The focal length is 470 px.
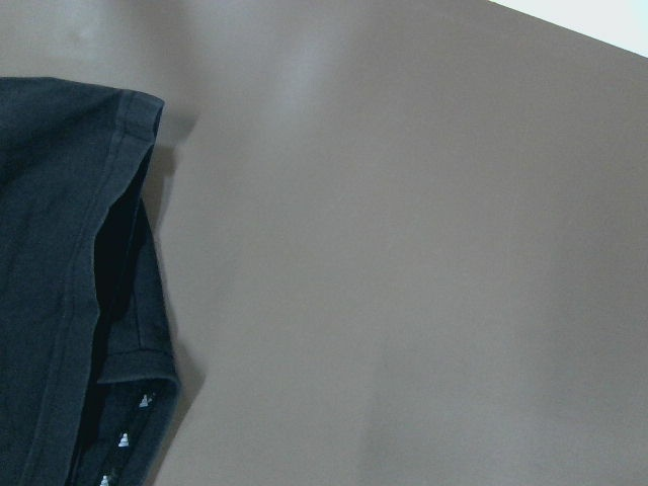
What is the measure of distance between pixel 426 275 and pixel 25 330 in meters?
0.235

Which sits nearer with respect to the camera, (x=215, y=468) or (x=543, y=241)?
(x=215, y=468)

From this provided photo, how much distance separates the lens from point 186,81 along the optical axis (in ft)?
1.066

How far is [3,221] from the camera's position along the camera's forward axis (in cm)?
26.1

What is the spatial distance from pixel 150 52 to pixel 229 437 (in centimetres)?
26.0

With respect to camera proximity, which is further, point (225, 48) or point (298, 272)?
point (225, 48)

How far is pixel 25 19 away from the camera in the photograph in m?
0.320

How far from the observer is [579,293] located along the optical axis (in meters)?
0.322

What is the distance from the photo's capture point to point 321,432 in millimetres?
266

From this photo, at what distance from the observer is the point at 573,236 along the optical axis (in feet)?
1.102

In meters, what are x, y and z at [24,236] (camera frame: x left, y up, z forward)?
(0.169, 0.003, 0.262)

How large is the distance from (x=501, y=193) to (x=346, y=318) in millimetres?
148

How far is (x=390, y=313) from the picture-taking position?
0.970 feet

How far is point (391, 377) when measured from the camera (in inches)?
11.13

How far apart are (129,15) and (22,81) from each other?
8.8cm

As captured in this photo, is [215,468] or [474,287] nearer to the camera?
[215,468]

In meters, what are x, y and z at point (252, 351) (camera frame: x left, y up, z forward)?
(0.043, -0.065, 0.275)

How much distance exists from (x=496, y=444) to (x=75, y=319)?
252 mm

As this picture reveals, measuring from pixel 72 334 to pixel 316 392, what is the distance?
0.137m

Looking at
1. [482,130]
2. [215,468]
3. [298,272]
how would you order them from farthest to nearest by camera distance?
[482,130] > [298,272] > [215,468]

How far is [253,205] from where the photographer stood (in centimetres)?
30.5

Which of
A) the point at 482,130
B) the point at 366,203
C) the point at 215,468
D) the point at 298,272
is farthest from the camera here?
the point at 482,130

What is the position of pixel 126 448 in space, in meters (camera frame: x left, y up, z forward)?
(0.103, -0.107, 0.242)
